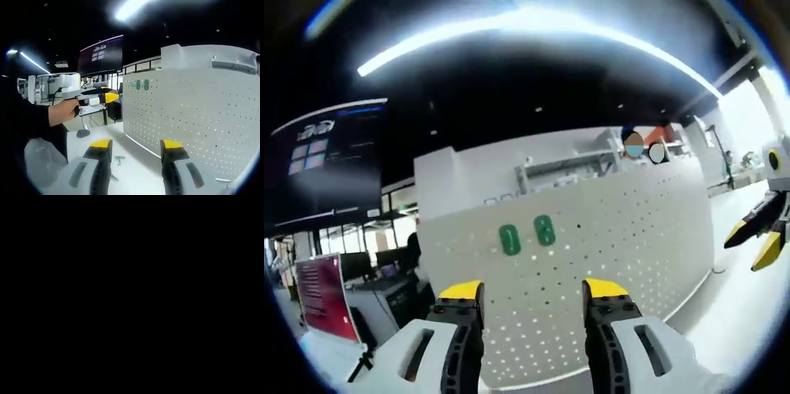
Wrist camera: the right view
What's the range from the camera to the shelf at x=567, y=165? 103.9 in.
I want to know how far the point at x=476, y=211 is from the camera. 9.4 in.
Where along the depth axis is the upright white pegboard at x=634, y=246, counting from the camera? 10.3 in.
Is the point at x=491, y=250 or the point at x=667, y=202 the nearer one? The point at x=491, y=250.
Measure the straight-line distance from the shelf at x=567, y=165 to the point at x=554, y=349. 102.8 in.
